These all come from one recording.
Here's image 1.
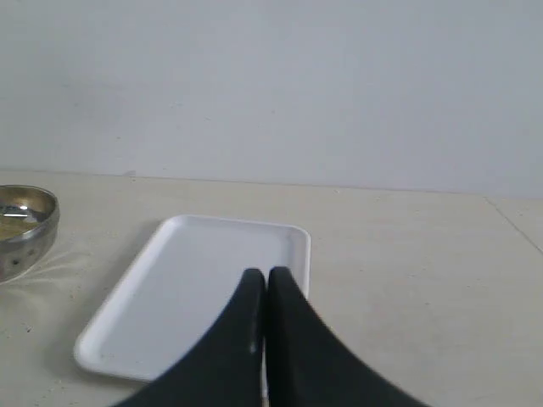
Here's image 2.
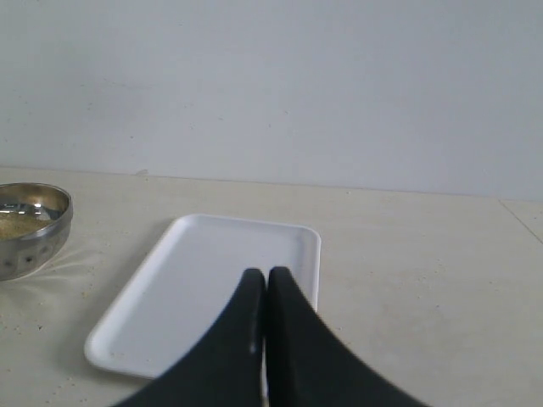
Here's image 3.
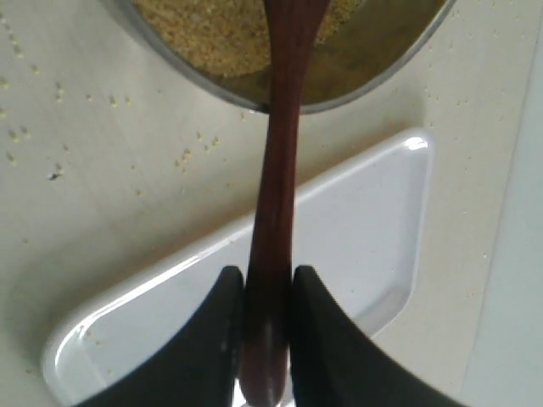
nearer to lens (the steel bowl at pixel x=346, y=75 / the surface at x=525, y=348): steel bowl at pixel x=346, y=75
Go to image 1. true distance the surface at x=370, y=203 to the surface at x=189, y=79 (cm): 34
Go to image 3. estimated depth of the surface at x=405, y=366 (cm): 48
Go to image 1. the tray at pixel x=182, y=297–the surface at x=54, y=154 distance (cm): 41
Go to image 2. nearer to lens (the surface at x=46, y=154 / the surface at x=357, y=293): surface at x=357, y=293
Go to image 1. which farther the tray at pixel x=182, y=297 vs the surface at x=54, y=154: surface at x=54, y=154
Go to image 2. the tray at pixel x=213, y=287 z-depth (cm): 45
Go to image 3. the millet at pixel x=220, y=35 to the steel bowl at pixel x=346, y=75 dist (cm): 4
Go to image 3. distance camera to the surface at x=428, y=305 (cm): 44
